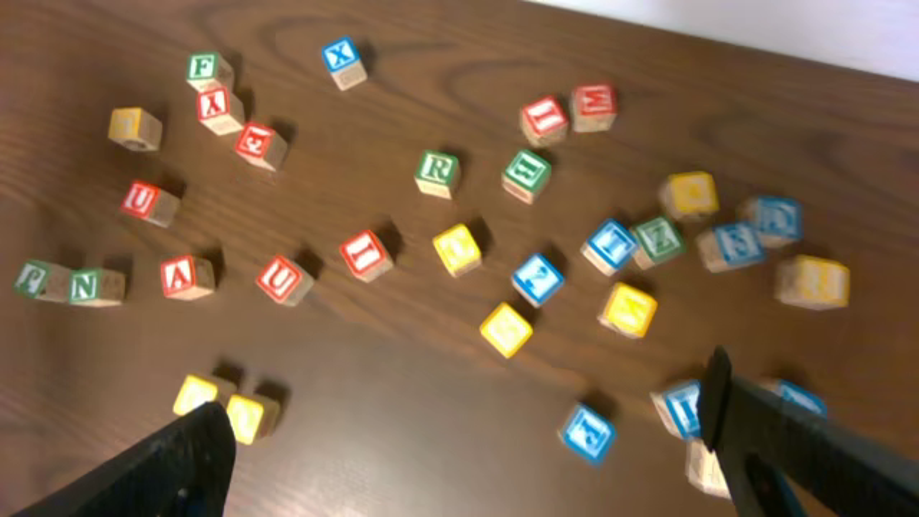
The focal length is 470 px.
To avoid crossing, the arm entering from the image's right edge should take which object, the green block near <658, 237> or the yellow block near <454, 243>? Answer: the green block
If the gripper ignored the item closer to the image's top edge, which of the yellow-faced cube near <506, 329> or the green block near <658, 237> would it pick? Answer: the yellow-faced cube
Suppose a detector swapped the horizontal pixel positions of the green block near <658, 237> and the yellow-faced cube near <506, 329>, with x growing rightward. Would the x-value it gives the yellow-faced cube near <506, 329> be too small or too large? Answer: too large
